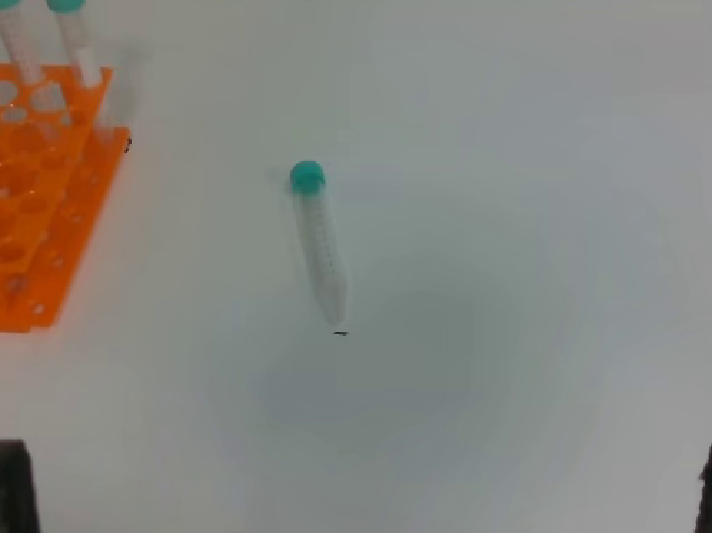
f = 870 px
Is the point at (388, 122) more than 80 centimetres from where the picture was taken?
No.
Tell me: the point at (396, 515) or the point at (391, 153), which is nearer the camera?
The point at (396, 515).
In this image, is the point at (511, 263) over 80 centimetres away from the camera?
No.
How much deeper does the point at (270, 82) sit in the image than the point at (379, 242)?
10.3 centimetres.
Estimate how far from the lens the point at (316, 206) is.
53.9 centimetres.
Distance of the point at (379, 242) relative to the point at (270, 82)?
17.3 centimetres.
